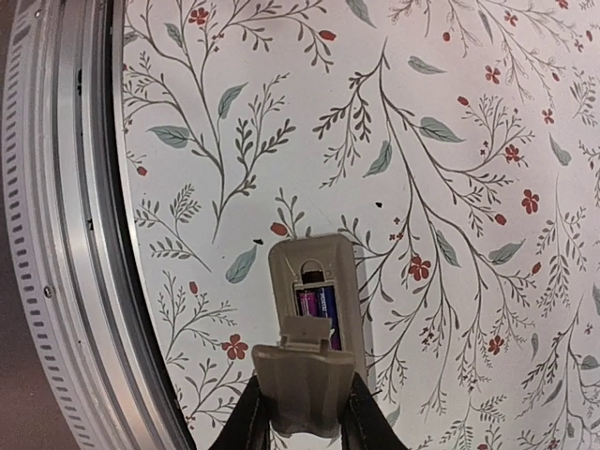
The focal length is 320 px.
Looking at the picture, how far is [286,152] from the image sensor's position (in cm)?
19.4

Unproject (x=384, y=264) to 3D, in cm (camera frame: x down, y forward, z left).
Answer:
(2.6, 19.3, -5.1)

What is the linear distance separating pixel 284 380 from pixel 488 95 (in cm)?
21.5

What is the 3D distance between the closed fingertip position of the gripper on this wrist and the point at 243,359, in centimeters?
12.3

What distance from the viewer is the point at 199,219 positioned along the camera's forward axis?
7.84 inches

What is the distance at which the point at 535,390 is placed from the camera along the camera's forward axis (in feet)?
0.619

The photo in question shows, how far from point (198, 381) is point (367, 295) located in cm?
13.6

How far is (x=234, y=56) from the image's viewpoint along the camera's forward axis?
0.193 m

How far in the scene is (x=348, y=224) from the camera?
193 millimetres

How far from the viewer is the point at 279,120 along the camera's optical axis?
0.193m

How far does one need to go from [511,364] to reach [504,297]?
0.187 ft

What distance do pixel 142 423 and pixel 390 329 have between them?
217mm

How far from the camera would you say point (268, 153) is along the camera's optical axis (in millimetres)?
194

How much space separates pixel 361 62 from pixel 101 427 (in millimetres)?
368

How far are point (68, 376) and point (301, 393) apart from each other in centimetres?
27.0

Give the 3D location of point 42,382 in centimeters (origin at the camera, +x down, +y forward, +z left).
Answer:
(15.8, 21.5, 25.5)

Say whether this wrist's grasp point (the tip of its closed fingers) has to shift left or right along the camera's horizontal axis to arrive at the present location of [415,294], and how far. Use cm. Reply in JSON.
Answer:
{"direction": "right", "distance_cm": 7.1}

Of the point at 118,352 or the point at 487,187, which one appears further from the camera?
the point at 118,352

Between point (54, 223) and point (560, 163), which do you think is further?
point (54, 223)

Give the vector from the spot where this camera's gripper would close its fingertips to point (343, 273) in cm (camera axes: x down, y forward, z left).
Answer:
(-2.4, 8.1, -2.2)

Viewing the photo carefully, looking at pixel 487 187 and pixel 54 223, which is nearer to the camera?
pixel 487 187

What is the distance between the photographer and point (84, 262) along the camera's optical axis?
0.677 ft

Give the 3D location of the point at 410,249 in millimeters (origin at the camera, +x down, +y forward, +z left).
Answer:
(17, 191, -68)

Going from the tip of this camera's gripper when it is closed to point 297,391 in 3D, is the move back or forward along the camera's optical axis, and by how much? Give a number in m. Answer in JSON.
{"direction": "back", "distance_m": 0.022}

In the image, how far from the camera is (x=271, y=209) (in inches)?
7.71
